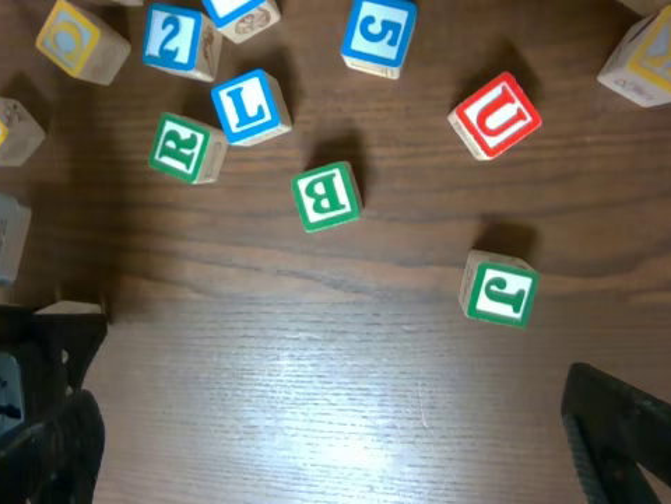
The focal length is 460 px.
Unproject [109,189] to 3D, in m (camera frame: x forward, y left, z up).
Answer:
(0.279, 0.142, 0.039)

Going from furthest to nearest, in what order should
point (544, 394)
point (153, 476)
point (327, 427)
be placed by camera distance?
point (153, 476), point (327, 427), point (544, 394)

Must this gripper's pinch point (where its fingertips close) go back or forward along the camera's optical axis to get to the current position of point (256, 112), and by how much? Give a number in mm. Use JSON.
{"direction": "forward", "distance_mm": 133}

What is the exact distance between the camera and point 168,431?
1.007ft

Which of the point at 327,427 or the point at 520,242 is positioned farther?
the point at 327,427

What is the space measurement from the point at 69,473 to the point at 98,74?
0.236 meters

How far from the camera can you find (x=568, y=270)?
25.5 centimetres

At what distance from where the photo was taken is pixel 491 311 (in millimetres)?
234

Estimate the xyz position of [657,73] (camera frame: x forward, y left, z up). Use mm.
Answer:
(204, -142, 79)

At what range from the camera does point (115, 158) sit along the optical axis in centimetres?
27.5

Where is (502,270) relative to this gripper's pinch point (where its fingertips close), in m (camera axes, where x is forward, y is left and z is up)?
(0.135, -0.087, 0.025)

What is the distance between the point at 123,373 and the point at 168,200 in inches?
4.89

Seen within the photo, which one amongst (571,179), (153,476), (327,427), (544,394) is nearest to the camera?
(571,179)

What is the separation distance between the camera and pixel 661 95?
0.695ft

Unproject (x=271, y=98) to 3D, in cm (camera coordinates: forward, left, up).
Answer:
(22.6, 3.2, 7.7)

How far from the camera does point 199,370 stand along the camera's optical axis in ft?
0.968

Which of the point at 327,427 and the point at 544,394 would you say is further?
the point at 327,427

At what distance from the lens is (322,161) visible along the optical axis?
10.23 inches

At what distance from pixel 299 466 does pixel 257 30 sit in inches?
10.61

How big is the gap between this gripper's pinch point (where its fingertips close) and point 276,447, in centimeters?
22.8

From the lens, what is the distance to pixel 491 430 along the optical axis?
0.278 metres

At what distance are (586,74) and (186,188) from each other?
0.228m

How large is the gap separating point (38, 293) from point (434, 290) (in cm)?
26.2

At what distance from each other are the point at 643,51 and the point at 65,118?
31.3 cm

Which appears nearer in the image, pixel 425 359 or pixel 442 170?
pixel 442 170

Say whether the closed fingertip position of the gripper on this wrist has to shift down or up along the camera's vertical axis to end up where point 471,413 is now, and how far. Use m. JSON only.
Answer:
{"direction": "down", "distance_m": 0.063}

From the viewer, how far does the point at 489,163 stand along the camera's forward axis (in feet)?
0.817
